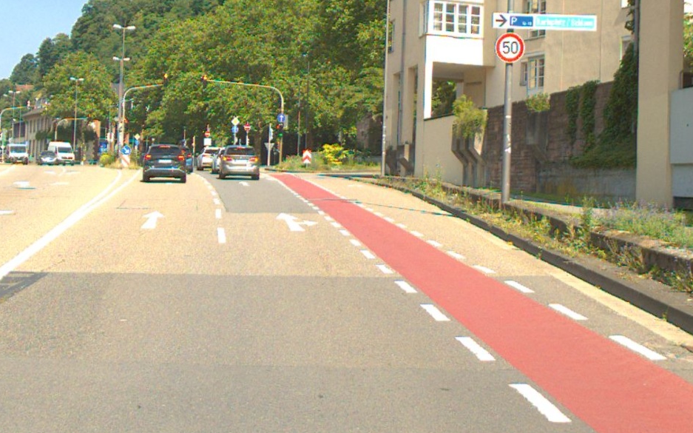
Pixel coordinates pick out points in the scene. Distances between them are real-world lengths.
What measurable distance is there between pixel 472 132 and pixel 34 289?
3455 cm

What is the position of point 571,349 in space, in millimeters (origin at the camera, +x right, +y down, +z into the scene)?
(1695, 952, 9251)

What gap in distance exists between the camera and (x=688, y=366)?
854 cm

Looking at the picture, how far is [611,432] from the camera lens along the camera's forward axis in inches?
262

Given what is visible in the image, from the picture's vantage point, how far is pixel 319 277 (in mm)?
13959

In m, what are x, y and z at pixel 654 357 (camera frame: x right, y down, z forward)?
(2.25, 0.97, 9.00)

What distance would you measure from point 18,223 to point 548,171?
19.5 metres

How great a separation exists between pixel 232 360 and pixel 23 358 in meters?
1.48

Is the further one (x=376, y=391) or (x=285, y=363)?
(x=285, y=363)

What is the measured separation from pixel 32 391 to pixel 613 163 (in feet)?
83.2

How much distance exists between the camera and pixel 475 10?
5877 cm

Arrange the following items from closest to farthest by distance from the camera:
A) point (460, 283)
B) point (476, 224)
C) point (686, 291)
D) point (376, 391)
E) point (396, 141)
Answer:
1. point (376, 391)
2. point (686, 291)
3. point (460, 283)
4. point (476, 224)
5. point (396, 141)

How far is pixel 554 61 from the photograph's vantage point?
1990 inches

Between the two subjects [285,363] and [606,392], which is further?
[285,363]

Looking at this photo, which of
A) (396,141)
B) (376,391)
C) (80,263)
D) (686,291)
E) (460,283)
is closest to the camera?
(376,391)

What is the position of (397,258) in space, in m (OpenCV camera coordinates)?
(0.69, 0.54, 16.42)

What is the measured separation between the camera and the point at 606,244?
51.6 ft

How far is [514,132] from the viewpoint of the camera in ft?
140

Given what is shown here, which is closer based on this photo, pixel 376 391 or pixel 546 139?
pixel 376 391

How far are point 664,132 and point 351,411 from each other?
22521 mm

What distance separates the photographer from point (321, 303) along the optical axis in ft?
38.7

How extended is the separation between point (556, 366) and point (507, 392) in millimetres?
1109

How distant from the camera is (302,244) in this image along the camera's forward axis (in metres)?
18.2
